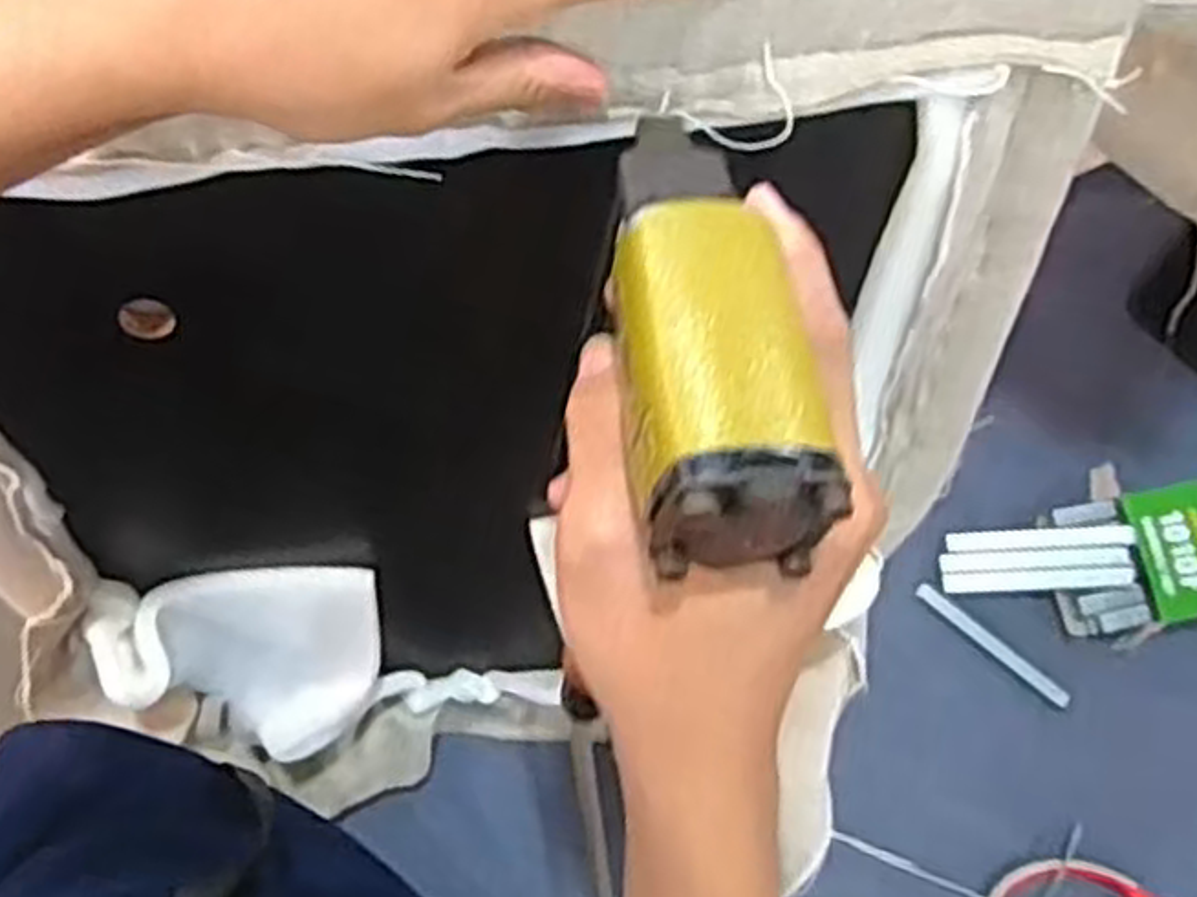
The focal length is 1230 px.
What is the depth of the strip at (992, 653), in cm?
71.4
